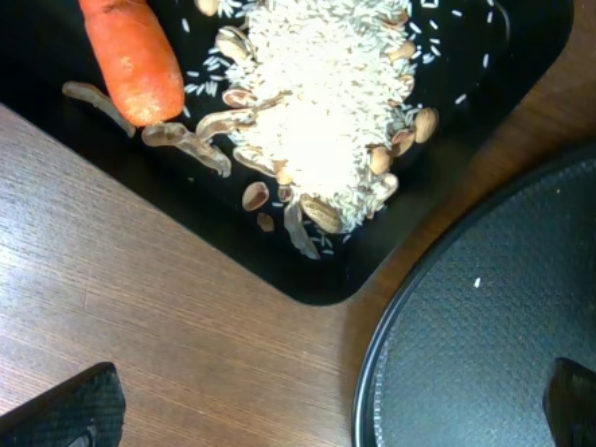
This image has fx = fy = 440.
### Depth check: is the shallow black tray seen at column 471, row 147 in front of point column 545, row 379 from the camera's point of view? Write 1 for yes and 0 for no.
1

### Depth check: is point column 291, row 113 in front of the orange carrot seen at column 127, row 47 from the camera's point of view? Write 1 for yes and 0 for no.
0

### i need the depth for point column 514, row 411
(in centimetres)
28.5 centimetres

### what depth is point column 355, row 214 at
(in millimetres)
245 millimetres

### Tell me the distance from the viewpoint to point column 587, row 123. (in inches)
9.1 inches

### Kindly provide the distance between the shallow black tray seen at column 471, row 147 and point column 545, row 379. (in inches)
7.0 inches

